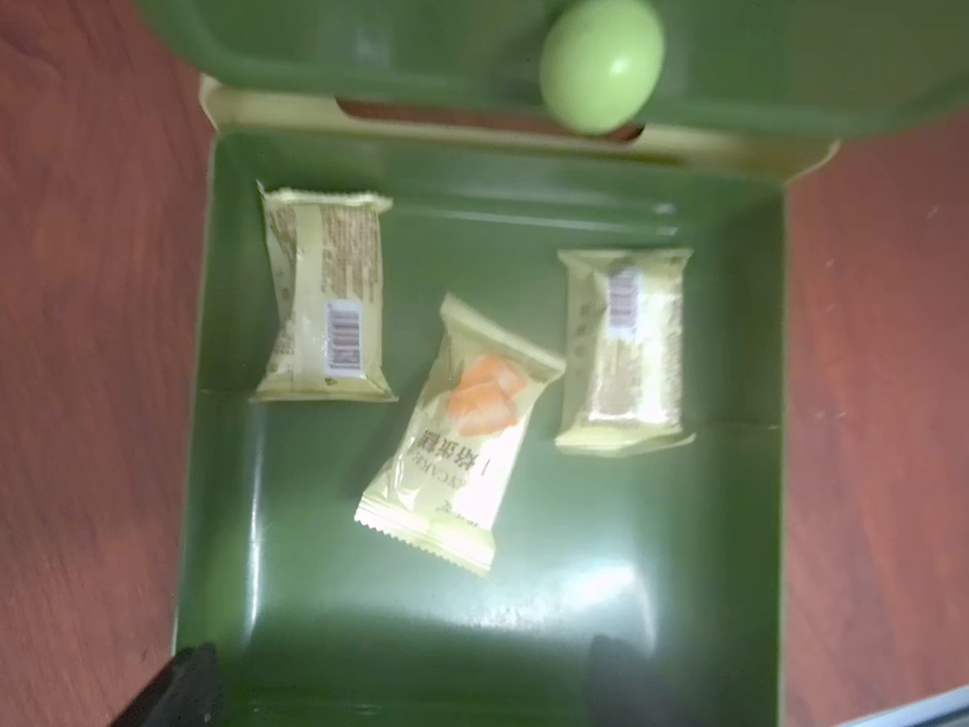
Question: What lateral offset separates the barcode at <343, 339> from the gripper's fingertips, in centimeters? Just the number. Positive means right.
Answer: -2.5

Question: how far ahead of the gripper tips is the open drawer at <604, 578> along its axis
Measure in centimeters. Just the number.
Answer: 9.5

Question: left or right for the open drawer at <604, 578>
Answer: right

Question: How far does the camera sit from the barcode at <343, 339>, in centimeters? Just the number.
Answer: 20.1

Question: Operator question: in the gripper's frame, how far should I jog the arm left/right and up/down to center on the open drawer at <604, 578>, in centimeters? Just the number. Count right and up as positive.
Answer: [8.2, -9.0]

